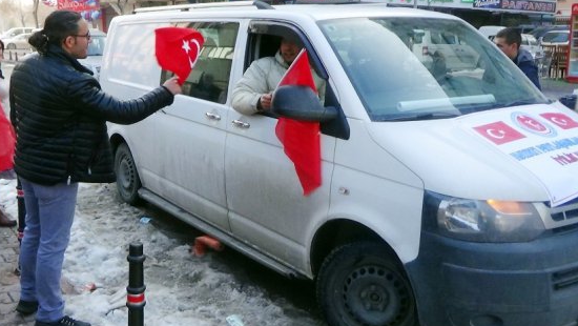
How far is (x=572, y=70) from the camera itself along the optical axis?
725 inches

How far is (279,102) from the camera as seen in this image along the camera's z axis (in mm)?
3469

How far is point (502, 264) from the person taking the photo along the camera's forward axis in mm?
2925

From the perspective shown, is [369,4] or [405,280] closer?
[405,280]

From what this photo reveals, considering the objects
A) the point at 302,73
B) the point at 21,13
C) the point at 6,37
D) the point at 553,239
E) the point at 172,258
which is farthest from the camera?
the point at 21,13

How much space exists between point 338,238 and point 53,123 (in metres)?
1.80

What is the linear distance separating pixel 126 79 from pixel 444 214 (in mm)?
3979

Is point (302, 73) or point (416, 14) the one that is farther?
point (416, 14)

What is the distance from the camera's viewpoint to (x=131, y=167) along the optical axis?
20.1ft

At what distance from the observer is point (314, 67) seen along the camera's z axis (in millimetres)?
3774

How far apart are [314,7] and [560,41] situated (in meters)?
27.6

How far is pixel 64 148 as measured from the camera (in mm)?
3386

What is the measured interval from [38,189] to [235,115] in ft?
4.74

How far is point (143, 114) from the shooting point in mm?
3432

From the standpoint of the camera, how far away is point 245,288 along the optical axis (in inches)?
177

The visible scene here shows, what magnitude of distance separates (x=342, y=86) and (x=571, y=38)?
16.9 meters

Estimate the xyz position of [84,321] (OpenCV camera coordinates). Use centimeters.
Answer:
(-130, 101, 387)

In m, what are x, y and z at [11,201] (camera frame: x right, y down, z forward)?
(-3.02, 0.42, 6.54)

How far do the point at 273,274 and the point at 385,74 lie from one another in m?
1.96

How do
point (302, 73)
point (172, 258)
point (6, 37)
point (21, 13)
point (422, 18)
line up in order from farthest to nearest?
point (21, 13)
point (6, 37)
point (172, 258)
point (422, 18)
point (302, 73)

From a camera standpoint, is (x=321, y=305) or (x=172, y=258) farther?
(x=172, y=258)

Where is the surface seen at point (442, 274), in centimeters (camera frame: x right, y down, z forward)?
(76, 55, 302)

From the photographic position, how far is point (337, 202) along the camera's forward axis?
3521 millimetres
